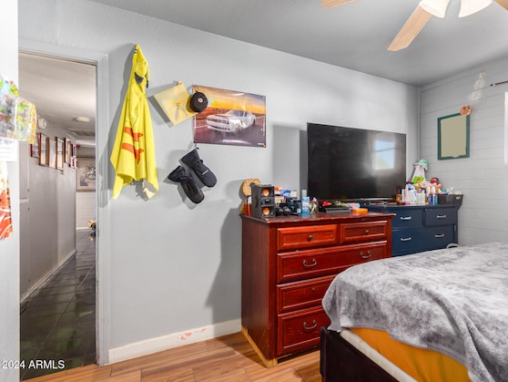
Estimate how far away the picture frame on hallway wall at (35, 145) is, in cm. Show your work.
Endpoints: (37, 133), (36, 157)
True size ≈ 33.8 cm
Size in pixels = √((37 - 36)² + (157 - 133)²) = 24 px
Focal length ≈ 270 px
Distance = focal length × true size / size in pixels = 270 × 33.8 / 24 = 380.2 cm
